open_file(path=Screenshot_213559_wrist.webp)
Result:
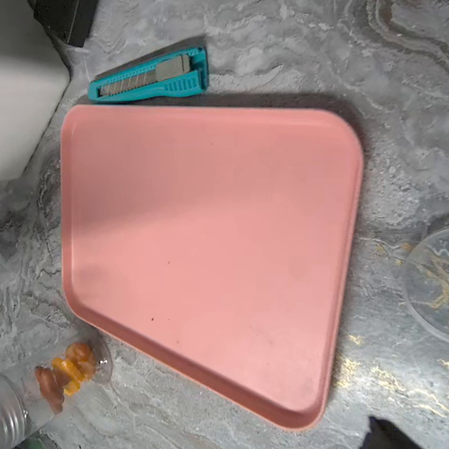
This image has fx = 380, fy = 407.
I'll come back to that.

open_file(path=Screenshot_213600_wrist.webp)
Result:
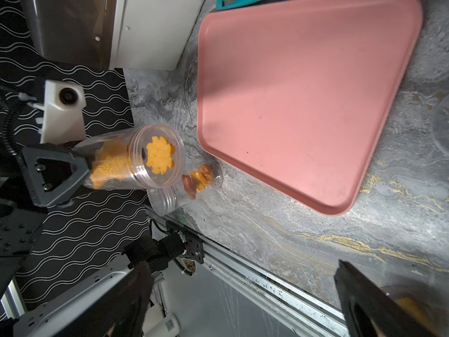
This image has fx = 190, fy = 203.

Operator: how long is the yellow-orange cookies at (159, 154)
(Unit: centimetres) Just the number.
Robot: 3.8
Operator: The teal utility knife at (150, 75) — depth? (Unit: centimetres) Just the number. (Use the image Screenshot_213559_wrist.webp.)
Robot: 33.0
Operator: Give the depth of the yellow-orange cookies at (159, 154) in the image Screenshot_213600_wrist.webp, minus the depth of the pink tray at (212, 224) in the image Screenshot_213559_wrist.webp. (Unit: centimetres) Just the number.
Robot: -11.4
